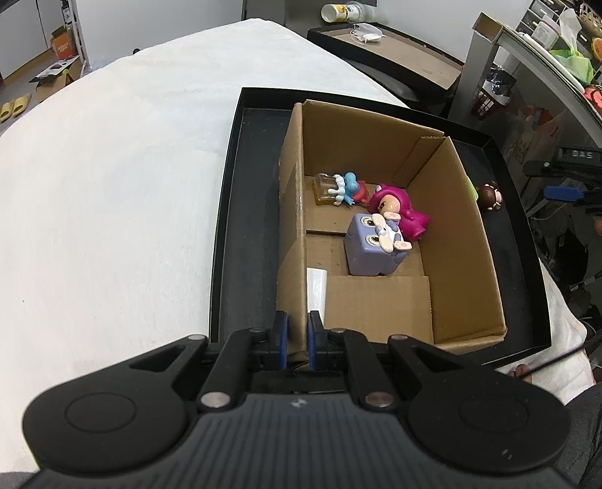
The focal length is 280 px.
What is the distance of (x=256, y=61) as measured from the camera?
1.344 feet

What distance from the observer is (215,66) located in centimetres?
39.0

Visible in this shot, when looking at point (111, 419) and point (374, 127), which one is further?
point (374, 127)

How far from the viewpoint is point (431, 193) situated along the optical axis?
0.821 ft

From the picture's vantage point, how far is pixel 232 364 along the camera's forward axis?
0.07m

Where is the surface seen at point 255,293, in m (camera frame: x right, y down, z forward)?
(-0.036, 0.037, 0.239)

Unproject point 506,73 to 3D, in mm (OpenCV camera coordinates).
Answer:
(561, -478, 478)

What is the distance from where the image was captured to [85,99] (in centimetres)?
32.5

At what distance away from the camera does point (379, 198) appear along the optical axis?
0.852ft

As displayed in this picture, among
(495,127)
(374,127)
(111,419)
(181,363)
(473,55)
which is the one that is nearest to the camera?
(111,419)

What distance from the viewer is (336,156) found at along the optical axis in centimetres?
26.4

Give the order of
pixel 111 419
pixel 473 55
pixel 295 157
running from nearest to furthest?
pixel 111 419 → pixel 295 157 → pixel 473 55

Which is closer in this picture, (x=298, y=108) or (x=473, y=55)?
(x=298, y=108)

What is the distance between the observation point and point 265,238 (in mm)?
263

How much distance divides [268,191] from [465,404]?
26.4 cm

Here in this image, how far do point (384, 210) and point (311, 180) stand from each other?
81mm

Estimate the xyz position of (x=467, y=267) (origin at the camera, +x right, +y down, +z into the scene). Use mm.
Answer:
(138, 13, 198)

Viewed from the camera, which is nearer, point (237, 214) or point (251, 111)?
point (237, 214)

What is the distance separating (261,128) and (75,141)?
0.28 meters

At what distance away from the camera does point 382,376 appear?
68 mm

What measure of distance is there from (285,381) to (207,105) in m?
0.35

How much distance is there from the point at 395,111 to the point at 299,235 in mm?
301

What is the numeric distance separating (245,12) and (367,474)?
184.6cm
